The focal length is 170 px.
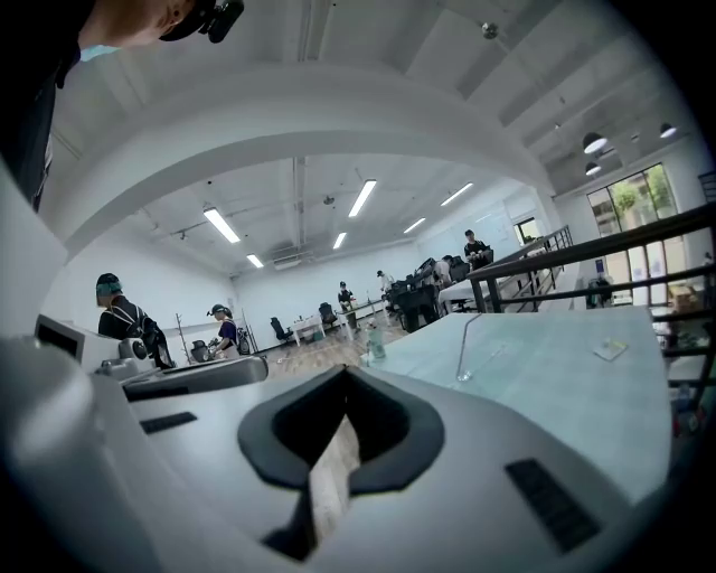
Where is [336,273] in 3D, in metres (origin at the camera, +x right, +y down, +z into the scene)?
(-0.535, -0.396, 5.723)

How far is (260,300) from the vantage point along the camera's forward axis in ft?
17.563

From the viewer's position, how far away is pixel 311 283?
560.0cm

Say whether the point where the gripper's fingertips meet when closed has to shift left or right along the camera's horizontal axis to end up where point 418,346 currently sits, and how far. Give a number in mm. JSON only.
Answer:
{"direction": "right", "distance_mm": 380}

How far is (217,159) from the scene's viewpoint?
0.688m

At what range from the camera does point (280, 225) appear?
4.045 m

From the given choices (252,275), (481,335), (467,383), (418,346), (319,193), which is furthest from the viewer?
(252,275)

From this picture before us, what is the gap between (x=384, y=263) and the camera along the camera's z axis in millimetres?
5971

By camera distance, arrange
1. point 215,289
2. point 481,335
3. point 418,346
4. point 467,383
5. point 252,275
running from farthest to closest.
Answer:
point 252,275, point 215,289, point 418,346, point 481,335, point 467,383

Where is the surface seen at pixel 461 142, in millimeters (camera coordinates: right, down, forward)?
(1089, -1418, 1208)

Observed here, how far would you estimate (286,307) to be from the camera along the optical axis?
5.474 metres

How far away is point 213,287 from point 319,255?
11.268 ft

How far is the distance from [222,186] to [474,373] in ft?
11.776

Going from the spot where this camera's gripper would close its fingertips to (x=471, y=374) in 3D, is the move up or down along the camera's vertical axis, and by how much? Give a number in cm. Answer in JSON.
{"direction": "down", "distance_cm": 25.8}

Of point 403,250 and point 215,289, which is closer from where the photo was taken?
point 215,289

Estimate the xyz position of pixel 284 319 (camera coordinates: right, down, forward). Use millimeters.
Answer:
(-2271, 1161, 5458)

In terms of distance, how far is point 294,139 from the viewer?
79.6cm

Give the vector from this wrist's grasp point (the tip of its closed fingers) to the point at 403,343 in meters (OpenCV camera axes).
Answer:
(0.327, 0.307, 0.893)

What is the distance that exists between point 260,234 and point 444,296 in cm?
445.1

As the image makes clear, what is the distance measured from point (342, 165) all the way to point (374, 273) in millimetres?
3712

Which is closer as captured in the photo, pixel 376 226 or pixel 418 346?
pixel 418 346

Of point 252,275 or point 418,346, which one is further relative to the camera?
point 252,275

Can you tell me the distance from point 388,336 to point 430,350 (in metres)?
3.152

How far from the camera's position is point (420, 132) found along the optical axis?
1.030m

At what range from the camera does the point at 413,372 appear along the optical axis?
2.140 ft

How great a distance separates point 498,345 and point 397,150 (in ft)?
4.883

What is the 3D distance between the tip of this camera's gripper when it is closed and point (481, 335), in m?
0.908
